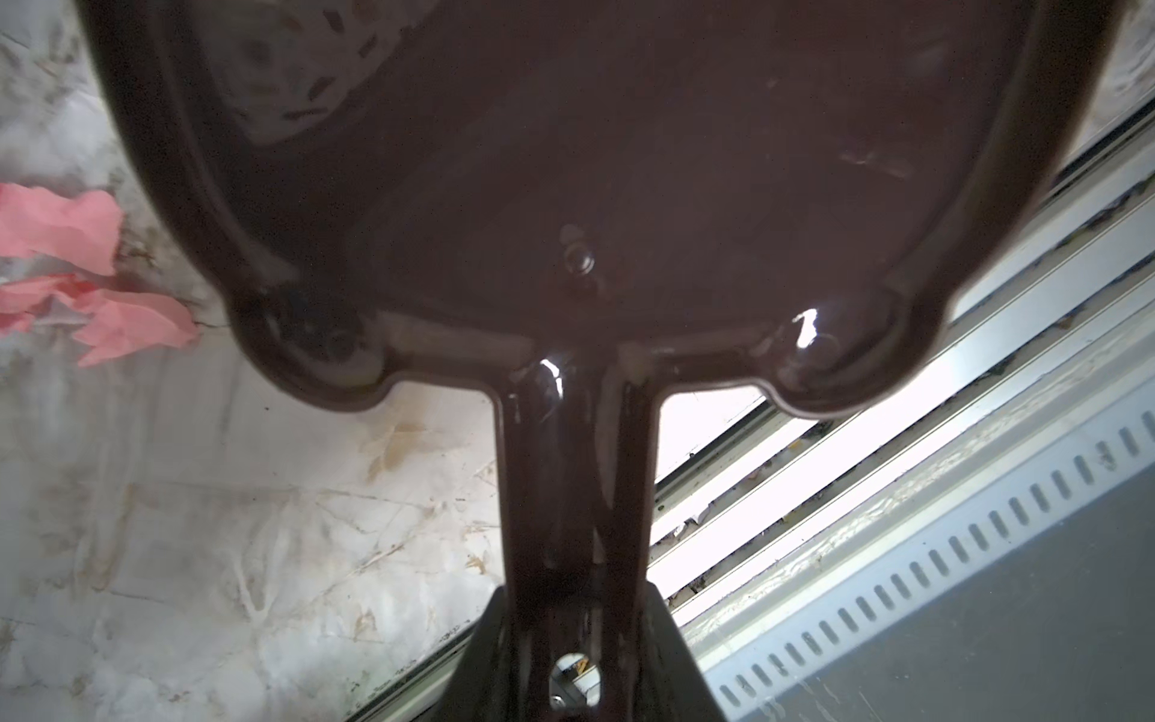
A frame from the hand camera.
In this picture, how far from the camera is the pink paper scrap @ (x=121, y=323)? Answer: 18.9 cm.
